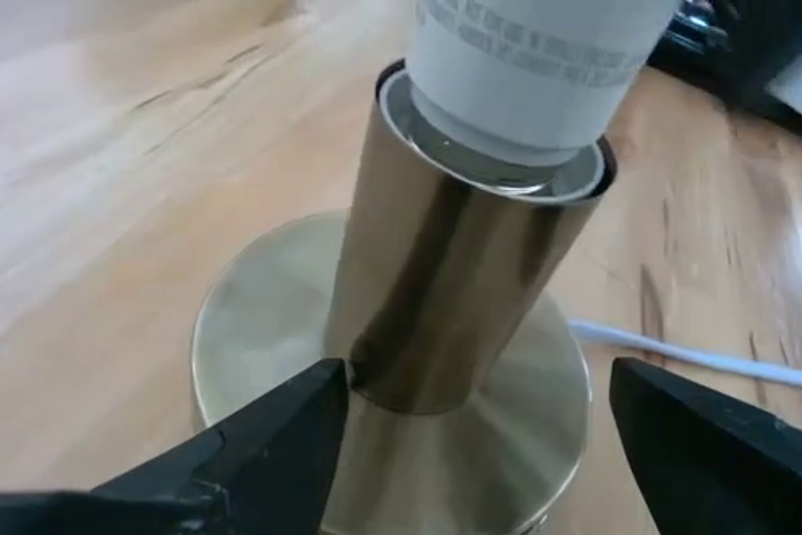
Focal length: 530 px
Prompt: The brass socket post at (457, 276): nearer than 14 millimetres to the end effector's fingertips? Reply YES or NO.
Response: NO.

